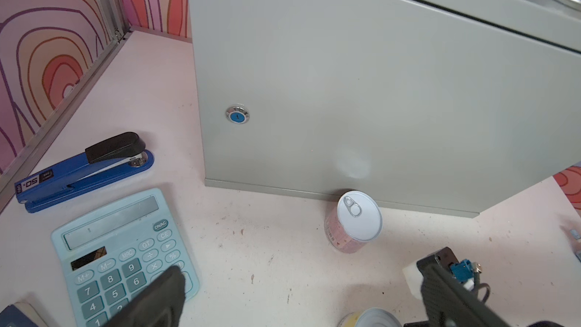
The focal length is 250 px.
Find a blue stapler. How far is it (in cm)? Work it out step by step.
Position in the image: (115, 158)
Edges: (76, 155), (90, 191)
Span in pixels = sqrt((90 - 76)**2 + (191 - 155)**2) = 39 px
Physical span ~ 5.3 cm
Distance = focal length * physical span / span in pixels = 250 * 5.3 / 39 = 34.0 cm
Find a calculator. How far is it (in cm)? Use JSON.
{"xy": [121, 244], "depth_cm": 30.8}
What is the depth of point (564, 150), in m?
0.334
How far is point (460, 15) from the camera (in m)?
0.200
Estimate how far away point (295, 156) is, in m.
0.345
